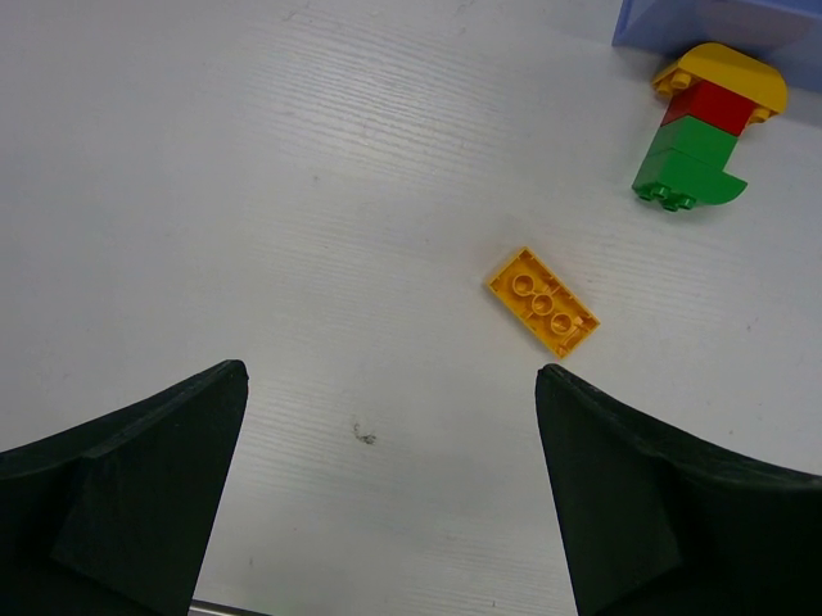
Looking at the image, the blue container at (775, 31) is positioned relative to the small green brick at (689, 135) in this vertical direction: up.
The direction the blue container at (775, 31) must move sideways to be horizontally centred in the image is left.
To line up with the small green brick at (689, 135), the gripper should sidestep right.
